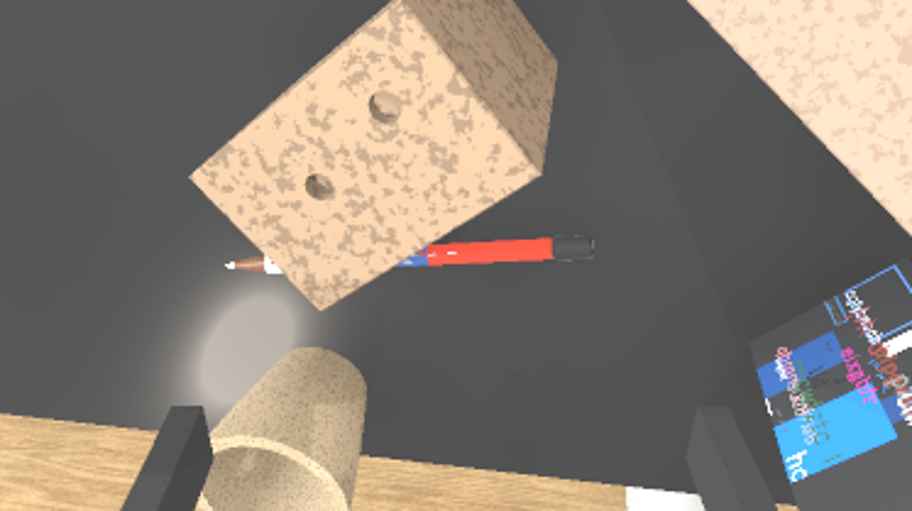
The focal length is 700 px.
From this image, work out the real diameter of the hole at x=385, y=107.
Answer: about 0.7 centimeters
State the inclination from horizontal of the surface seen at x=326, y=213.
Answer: about 0 degrees
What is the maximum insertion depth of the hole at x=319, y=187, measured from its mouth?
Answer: about 0.6 centimeters
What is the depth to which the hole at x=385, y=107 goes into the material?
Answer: about 0.4 centimeters
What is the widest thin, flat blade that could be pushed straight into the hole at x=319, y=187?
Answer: about 0.6 centimeters
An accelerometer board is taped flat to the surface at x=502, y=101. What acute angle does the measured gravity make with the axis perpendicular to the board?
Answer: about 90 degrees
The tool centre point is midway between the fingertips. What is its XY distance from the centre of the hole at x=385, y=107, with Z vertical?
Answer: about 4.4 centimeters
